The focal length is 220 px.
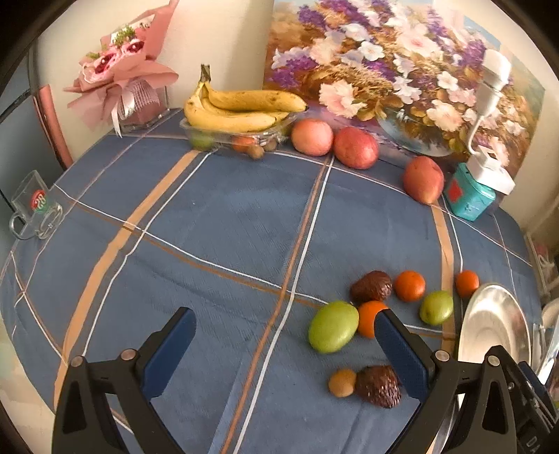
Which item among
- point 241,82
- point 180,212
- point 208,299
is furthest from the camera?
point 241,82

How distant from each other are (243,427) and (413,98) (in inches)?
20.14

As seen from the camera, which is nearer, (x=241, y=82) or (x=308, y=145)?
(x=308, y=145)

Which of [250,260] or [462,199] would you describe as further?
[462,199]

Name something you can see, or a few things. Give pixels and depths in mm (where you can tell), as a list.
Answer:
- blue plaid tablecloth (227,217): 258 mm
- pink bouquet (119,73)
- glass mug (37,210)
- clear tray (224,134)
- teal tin (468,197)
- orange (369,318): 177 mm

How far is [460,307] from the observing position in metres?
0.208

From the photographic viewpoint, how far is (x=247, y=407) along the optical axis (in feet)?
0.483

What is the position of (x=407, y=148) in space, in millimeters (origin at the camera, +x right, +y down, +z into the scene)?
(240, -186, 331)

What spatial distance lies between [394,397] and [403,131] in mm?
408

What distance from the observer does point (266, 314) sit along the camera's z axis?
0.198m

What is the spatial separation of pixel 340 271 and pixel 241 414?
178 mm

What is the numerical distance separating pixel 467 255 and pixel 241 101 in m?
0.443

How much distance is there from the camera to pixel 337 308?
17.5cm

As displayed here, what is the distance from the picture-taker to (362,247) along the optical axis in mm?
247

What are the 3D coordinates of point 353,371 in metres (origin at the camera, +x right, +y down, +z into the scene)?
(0.062, 0.112, 0.160)

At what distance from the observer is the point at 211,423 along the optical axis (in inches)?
5.26

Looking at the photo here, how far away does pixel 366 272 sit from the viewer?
23.0 centimetres

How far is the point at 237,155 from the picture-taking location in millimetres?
323
